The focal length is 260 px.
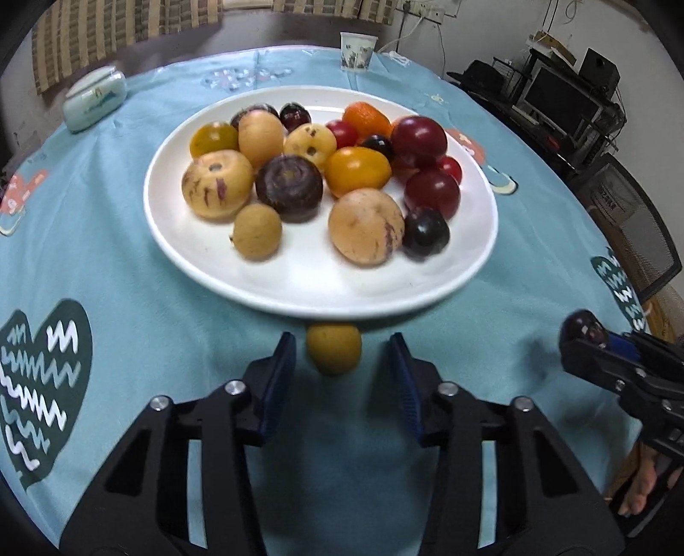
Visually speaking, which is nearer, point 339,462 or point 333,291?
point 339,462

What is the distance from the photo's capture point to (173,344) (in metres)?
0.11

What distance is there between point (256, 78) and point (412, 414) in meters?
0.47

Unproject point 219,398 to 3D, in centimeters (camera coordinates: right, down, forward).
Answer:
(-3.8, 4.0, 6.9)

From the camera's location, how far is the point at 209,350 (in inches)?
4.44

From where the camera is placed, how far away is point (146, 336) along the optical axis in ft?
0.35

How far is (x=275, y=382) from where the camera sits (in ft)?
0.27

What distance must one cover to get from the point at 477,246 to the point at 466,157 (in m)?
0.11

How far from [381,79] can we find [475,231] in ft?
1.29

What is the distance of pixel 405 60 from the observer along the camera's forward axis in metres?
0.51

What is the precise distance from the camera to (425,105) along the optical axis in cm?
32.4

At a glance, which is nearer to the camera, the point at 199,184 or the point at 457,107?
the point at 199,184

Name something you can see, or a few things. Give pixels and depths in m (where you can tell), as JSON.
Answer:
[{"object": "plate", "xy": [299, 294]}, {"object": "yellow fruit", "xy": [334, 349], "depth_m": 0.108}]

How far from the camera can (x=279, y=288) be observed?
0.420 feet

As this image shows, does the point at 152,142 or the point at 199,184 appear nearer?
the point at 199,184

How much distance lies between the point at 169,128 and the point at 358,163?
24.0cm

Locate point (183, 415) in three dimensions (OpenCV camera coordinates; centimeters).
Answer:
(-5.2, 4.7, 6.6)

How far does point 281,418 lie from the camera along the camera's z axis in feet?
0.34
